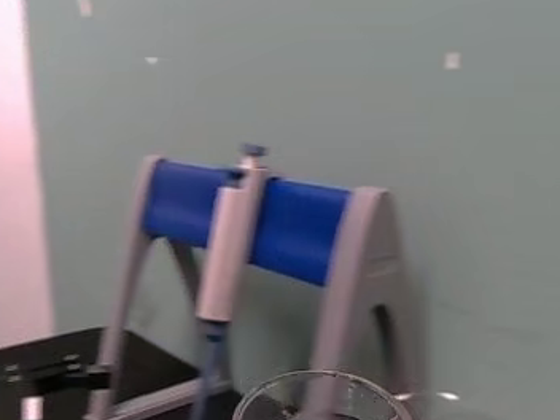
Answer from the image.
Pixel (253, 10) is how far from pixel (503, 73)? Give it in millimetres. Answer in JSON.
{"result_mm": 280}

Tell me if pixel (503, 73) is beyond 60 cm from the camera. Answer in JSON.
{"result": false}

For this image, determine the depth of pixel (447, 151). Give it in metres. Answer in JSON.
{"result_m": 0.470}

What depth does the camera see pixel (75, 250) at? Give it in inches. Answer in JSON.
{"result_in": 39.9}

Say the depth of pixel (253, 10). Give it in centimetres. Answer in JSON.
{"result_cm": 62.4}

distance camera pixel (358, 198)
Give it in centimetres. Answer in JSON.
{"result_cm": 41.4}

